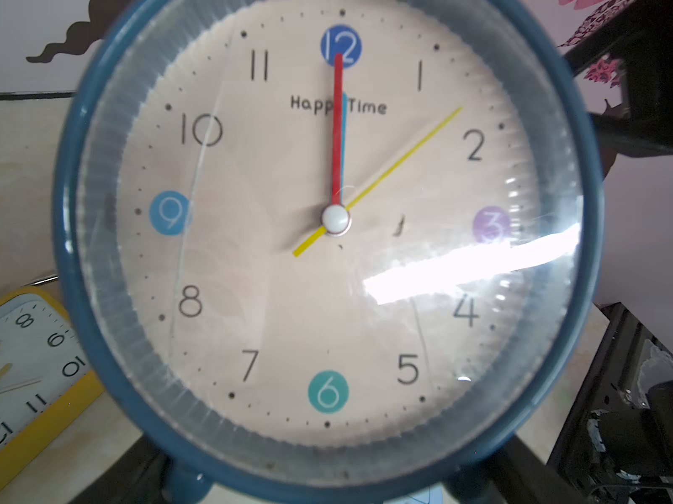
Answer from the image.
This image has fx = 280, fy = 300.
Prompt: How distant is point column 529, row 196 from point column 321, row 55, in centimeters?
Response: 6.8 centimeters

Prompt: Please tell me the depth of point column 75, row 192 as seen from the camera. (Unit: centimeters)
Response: 6.2 centimeters

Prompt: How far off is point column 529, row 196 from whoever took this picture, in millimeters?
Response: 77 millimeters

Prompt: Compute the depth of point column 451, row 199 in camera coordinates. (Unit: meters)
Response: 0.079 meters

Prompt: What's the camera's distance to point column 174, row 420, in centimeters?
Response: 6.3 centimeters

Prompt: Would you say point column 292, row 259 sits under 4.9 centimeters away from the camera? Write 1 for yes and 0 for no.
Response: 0

